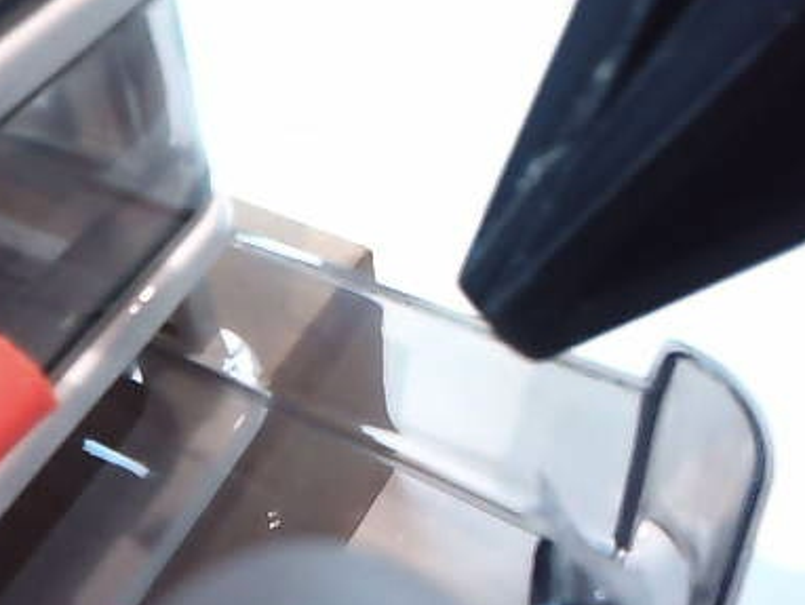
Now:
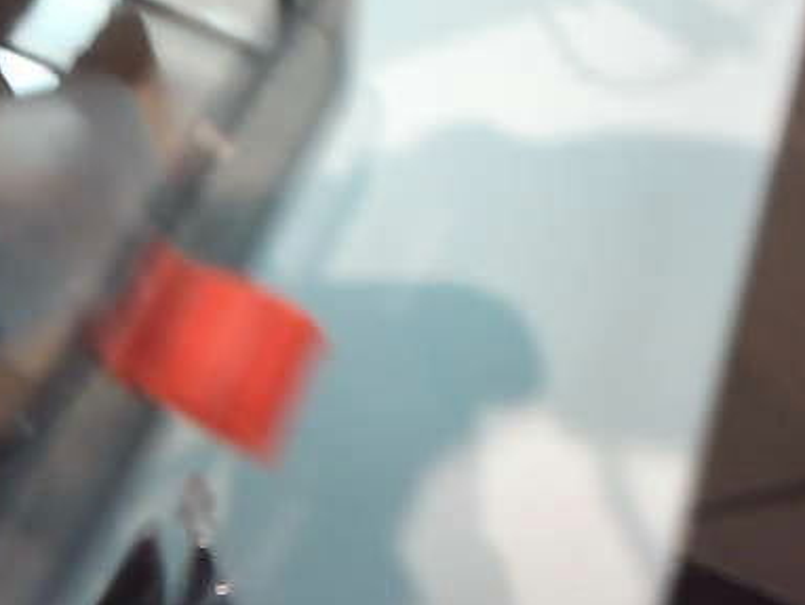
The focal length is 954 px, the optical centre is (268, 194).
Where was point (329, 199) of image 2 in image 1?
out of view
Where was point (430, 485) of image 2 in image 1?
out of view
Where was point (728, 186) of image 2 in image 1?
out of view
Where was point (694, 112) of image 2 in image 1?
out of view
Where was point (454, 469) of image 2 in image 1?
out of view
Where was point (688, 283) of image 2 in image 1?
out of view
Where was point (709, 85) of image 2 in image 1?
out of view
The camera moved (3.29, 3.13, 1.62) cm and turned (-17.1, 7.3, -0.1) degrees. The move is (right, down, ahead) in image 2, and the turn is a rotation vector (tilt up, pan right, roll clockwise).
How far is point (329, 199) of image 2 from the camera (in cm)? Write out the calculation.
Match in image 1: out of view, so can't triangulate
Depth by eye ≈ 25.3 cm
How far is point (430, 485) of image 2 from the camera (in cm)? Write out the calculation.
Match in image 1: out of view, so can't triangulate
Depth by eye ≈ 21.4 cm
